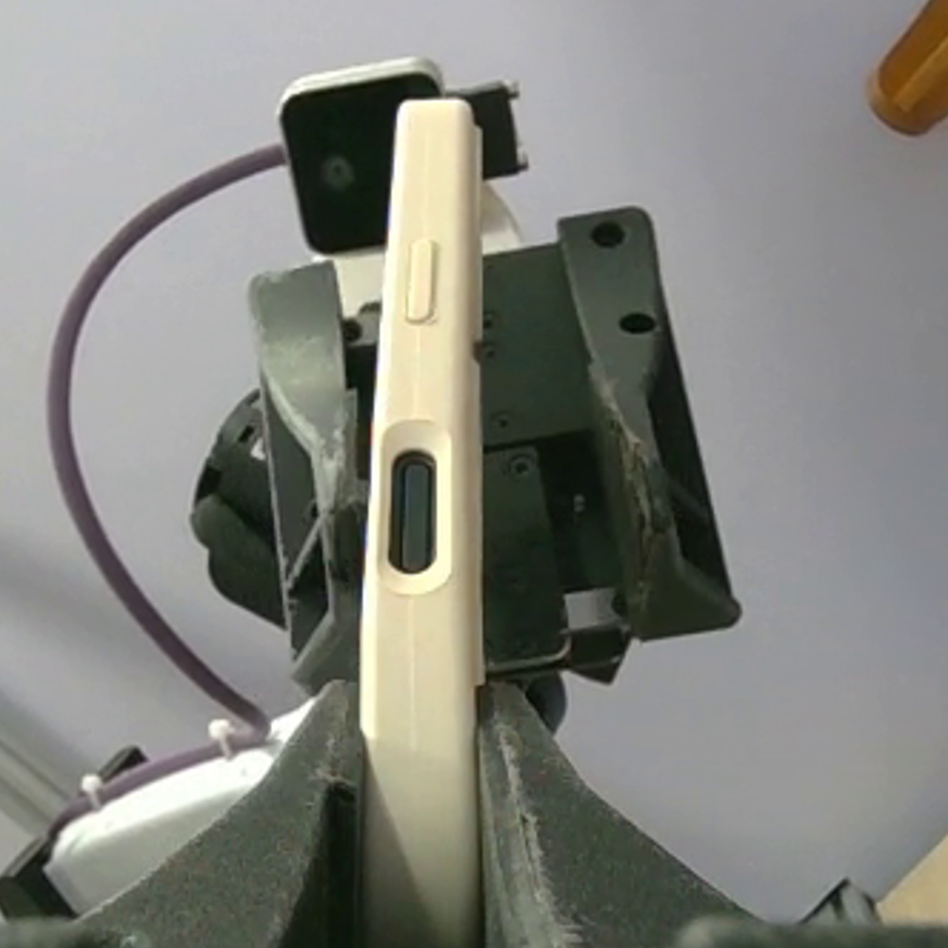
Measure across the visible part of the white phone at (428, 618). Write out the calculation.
Actual size ≈ 1.2 cm
Endpoints: (364, 618), (478, 618)
Size in the image = 478 − 364 = 114 px
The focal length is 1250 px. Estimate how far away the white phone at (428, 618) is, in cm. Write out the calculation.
Distance = focal length × actual size ÷ size in the image = 1250 × 1.2 ÷ 114 = 13.2 cm
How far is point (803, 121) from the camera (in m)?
0.665
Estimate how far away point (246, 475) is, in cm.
36.8
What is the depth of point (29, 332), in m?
0.760
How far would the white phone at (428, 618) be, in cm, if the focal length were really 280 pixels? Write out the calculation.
Distance = focal length × actual size ÷ size in the image = 280 × 1.2 ÷ 114 = 2.9 cm
